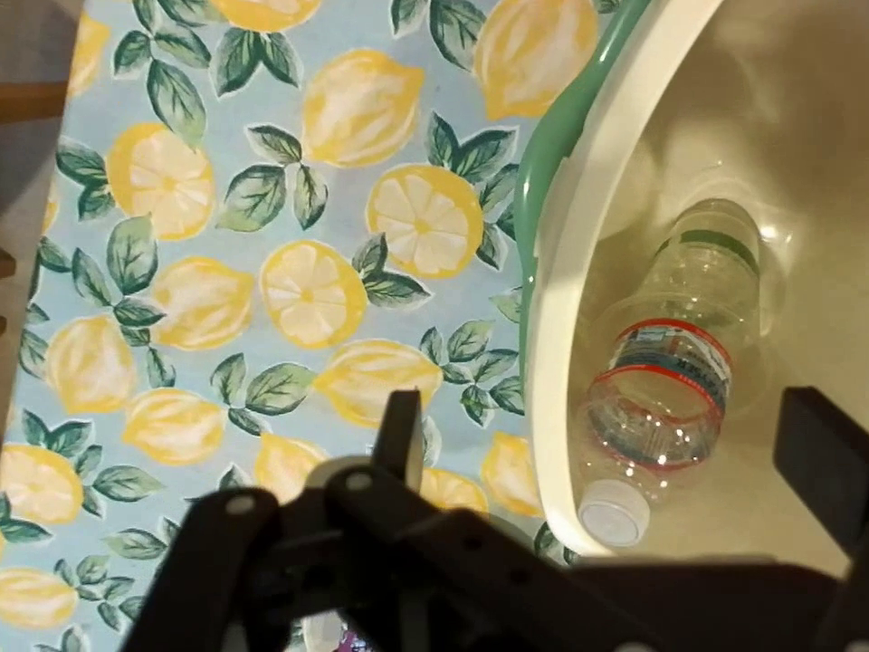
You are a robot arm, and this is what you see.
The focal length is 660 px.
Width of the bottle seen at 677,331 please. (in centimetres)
6.1
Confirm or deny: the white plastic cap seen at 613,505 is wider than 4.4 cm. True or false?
false
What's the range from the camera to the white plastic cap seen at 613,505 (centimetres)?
27.1
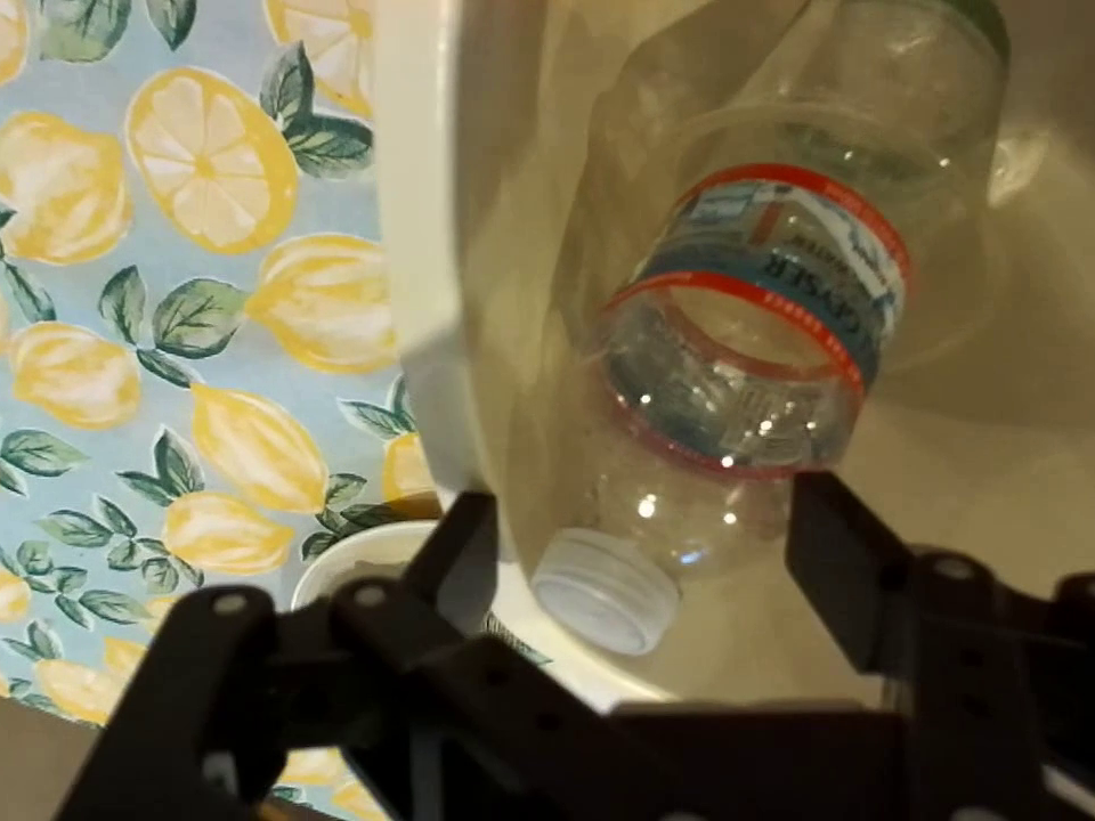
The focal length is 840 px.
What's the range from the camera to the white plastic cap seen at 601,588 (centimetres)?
16.7
